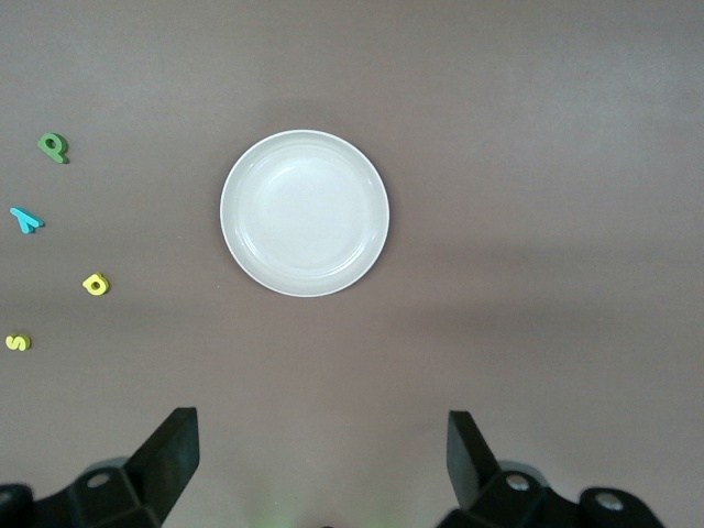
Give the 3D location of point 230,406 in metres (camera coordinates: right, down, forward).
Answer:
(-0.172, 0.195, 0.588)

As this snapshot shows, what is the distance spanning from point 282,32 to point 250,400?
466 millimetres

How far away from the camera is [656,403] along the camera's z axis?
600 mm

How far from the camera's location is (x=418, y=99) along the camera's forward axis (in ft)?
1.62

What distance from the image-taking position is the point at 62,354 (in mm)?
563

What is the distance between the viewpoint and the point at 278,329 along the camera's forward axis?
561 millimetres

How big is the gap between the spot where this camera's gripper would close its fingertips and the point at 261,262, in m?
0.38

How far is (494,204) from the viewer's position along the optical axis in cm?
52.7

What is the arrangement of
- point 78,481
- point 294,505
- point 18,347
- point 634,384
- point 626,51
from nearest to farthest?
point 78,481, point 626,51, point 18,347, point 634,384, point 294,505

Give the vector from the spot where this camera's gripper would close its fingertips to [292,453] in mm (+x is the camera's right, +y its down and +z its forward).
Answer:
(-79, 211, 445)

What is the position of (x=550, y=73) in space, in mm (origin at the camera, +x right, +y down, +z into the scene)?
(227, -224, 490)

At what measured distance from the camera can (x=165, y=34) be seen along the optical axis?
46.9 centimetres

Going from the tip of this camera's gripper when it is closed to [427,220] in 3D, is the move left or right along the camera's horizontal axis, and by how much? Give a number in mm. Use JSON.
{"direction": "right", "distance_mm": 101}

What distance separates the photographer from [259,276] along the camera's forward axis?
20.63 inches

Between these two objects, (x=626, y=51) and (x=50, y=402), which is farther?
(x=50, y=402)

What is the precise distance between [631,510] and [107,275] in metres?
0.58

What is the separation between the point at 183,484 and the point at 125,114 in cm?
47.9

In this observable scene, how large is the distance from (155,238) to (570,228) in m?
0.52

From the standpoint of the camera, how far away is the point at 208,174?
51.0 cm

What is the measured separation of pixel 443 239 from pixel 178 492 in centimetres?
45.0

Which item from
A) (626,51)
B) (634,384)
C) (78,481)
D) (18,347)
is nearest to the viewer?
(78,481)

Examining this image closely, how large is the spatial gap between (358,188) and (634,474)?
58.9 centimetres

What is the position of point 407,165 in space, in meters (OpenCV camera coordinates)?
(0.064, -0.121, 0.513)

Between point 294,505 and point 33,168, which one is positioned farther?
point 294,505

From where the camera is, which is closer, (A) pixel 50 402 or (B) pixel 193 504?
(A) pixel 50 402

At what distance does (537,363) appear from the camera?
0.58m

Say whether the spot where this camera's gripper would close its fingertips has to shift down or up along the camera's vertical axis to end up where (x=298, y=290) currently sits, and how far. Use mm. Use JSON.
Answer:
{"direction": "up", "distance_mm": 28}
